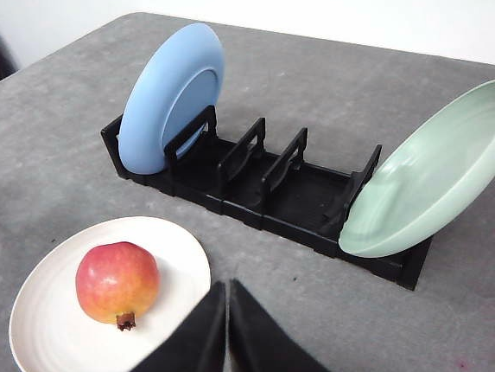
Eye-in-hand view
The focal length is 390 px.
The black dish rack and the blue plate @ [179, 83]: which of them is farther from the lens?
the black dish rack
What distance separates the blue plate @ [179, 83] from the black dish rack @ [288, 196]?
0.19 metres
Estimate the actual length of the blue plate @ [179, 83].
0.18 metres
